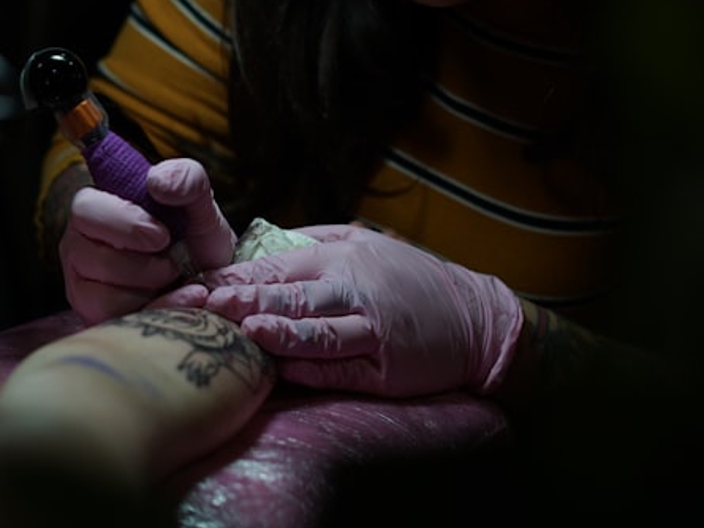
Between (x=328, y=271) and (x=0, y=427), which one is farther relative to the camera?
(x=328, y=271)

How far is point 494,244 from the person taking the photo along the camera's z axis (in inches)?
53.8

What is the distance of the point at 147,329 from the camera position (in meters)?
1.09

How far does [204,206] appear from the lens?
1162 mm

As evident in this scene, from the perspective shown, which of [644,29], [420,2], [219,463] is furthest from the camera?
[420,2]

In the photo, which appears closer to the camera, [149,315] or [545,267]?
[149,315]

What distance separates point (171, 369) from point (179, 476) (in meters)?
0.07

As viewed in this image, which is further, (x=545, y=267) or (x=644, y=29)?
(x=545, y=267)

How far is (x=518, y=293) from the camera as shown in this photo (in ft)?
4.41

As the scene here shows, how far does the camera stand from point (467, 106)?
54.4 inches

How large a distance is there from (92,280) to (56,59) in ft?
0.56

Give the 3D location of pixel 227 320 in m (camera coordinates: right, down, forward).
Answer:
(-0.09, 0.04, 1.16)

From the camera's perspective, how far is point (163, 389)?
3.29ft

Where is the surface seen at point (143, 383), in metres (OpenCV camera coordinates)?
(-0.13, 0.07, 0.99)

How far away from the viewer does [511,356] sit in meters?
1.22

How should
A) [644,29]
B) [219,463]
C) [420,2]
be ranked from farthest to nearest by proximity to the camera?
[420,2]
[219,463]
[644,29]

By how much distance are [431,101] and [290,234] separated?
21 centimetres

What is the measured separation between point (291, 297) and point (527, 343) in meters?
0.19

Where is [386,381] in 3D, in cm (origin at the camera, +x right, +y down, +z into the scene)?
(2, 8, 118)

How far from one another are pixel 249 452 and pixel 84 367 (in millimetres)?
140

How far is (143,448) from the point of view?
92 centimetres

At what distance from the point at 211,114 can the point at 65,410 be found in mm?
592

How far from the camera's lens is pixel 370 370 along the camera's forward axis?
1.18 meters
